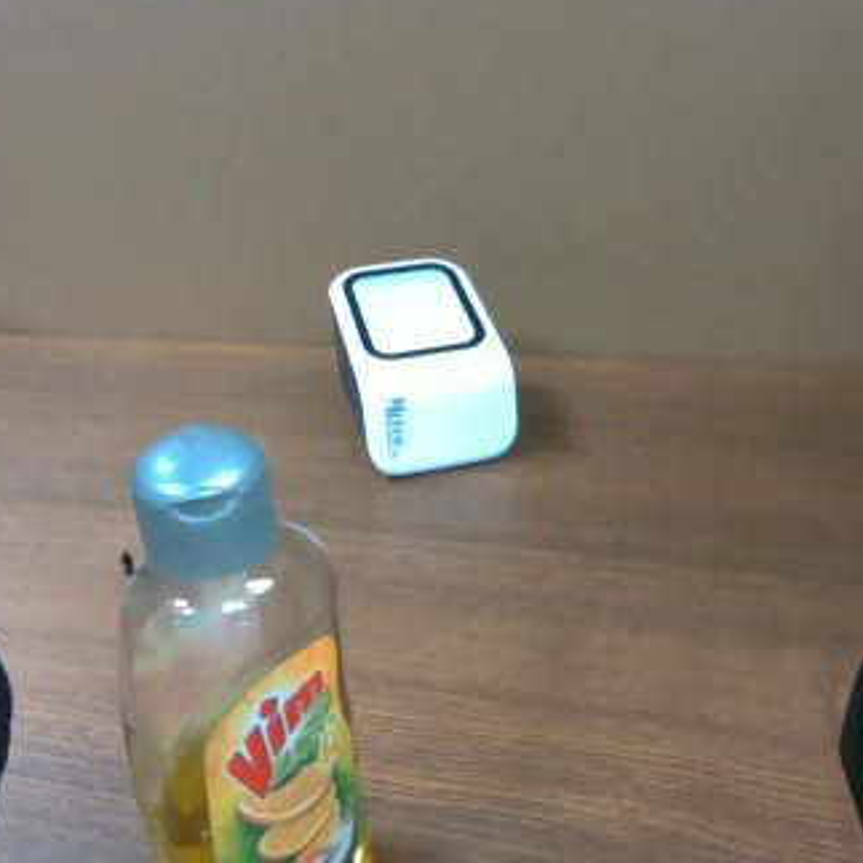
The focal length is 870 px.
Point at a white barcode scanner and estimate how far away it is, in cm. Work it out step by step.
Pixel: (426, 364)
Endpoints: (342, 378), (505, 349)
Size in the image = sqrt((505 - 342)^2 + (378 - 349)^2) = 166 px
True size: about 9.4 cm
Distance from the camera = focal length * true size / size in the image = 870 * 9.4 / 166 = 49.3 cm
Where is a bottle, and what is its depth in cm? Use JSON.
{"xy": [225, 666], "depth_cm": 20.1}
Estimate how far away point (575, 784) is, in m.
0.303
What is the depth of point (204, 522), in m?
0.193
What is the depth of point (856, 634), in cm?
36.3
